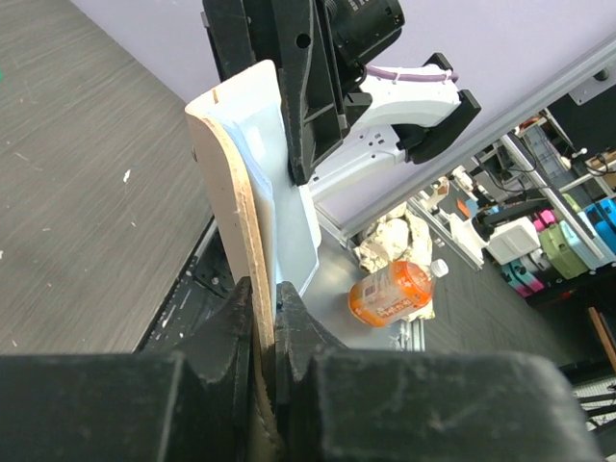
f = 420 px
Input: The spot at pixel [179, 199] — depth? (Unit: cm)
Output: I'd say 69.3 cm.
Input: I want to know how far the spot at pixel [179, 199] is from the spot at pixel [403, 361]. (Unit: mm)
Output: Around 699 mm.
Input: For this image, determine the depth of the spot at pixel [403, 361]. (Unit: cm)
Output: That's 3.5 cm.
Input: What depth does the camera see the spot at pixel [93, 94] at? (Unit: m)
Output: About 0.673 m from the camera.
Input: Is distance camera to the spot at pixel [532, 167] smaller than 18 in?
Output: No
